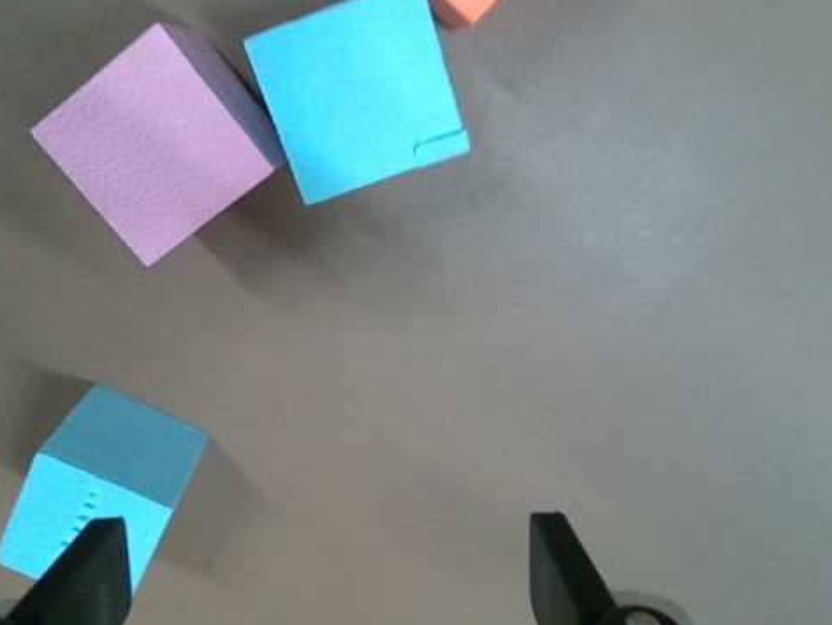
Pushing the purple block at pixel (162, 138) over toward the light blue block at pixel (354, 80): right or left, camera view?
right
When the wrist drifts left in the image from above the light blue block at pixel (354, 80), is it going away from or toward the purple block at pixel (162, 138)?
toward
